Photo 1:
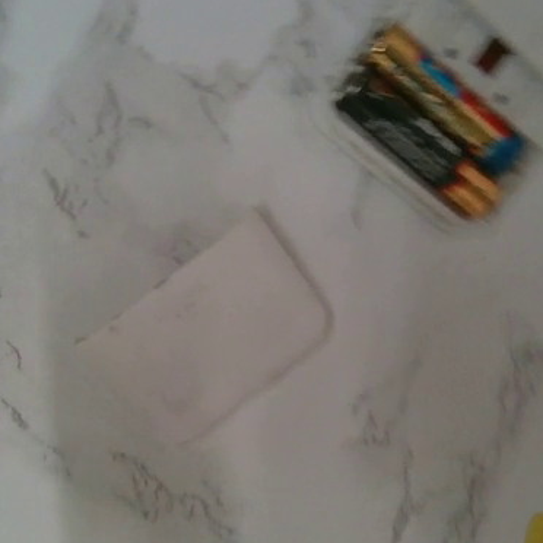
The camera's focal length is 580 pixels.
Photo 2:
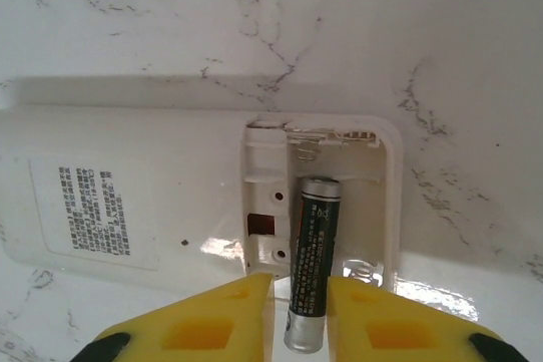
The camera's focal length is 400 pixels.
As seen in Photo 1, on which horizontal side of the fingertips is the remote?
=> right
